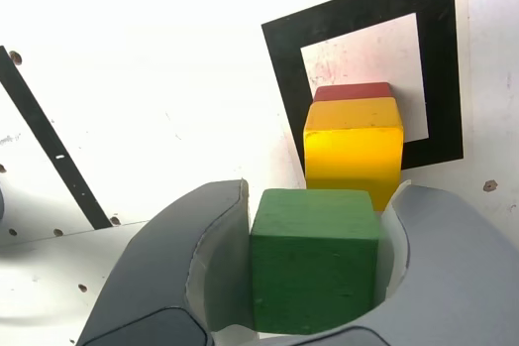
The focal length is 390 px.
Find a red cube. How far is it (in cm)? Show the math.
Pixel: (353, 89)
Edge pixels: (314, 94), (391, 89)
Apparent span = √((391 - 314)² + (94 - 89)²) = 77 px
Actual span ≈ 4.0 cm
Depth = focal length × actual span / apparent span = 390 × 4.0 / 77 = 20.3 cm
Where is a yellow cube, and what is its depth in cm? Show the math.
Pixel: (353, 153)
Edge pixels: (305, 154), (401, 154)
Apparent span = 401 - 305 = 96 px
Actual span ≈ 3.7 cm
Depth = focal length × actual span / apparent span = 390 × 3.7 / 96 = 15.0 cm
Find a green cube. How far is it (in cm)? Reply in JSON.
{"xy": [314, 261], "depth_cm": 11.6}
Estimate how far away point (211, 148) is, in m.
0.266
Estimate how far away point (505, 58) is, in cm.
20.1
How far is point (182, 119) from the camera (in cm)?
25.9
